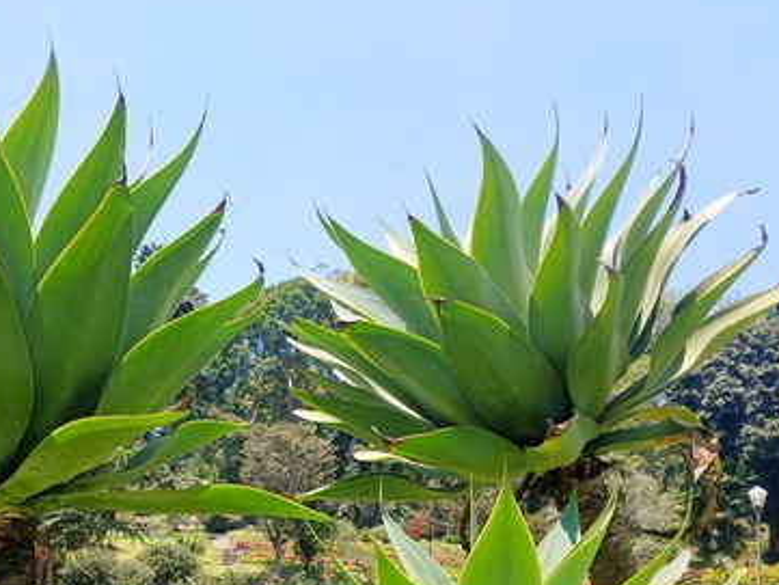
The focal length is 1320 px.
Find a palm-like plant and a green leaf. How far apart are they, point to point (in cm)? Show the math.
Palm-like plant: at (521, 329), depth ≈ 297.7 cm
Green leaf: at (186, 501), depth ≈ 239.6 cm
Offset in the image plane ≈ 83.3 cm
Depth offset = 297.7 - 239.6 = 58.1 cm
Distance = √(offset in the image plane² + depth offset²) = √(83.3² + 58.1²) = 101.6 cm
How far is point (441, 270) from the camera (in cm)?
291.7
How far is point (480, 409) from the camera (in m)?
2.871
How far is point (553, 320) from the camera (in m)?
2.877
